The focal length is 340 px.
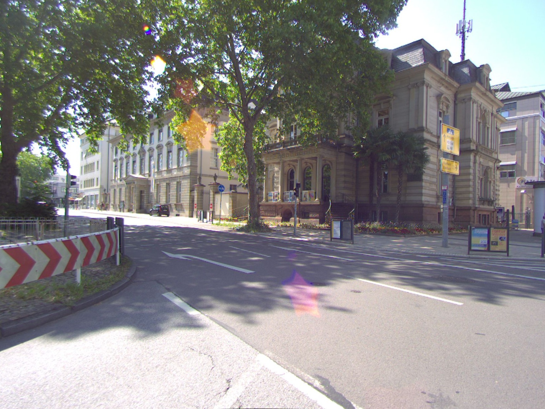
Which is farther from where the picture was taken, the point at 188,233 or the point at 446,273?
the point at 188,233

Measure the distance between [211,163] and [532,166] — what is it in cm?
4234

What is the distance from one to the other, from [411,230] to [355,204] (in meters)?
8.11

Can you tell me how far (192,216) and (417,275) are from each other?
1259 inches

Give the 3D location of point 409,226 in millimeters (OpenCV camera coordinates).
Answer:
(8851, 1358, 22051)

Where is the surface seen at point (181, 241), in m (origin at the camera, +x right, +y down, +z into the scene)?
(-3.79, 1.48, 13.75)

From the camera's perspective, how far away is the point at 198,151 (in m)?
44.4

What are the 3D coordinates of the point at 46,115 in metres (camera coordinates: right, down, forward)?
(-14.69, -5.57, 21.34)

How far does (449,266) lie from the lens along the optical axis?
910cm

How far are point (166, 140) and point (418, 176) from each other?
3539 cm

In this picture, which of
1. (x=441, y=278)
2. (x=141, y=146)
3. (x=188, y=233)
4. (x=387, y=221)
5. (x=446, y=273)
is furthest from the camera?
(x=141, y=146)

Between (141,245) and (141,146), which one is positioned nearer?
(141,245)

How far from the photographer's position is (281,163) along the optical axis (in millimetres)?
30410

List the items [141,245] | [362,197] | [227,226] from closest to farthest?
1. [141,245]
2. [227,226]
3. [362,197]

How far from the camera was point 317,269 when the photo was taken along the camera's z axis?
26.9 feet

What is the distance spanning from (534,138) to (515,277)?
47.8 meters

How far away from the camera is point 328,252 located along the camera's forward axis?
456 inches

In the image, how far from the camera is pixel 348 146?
28357 mm

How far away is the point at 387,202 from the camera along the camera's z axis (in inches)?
1063

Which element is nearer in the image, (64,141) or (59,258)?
(59,258)

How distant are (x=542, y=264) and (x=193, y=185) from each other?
36.9m

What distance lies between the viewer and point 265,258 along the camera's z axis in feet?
31.9

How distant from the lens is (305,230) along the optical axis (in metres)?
21.6
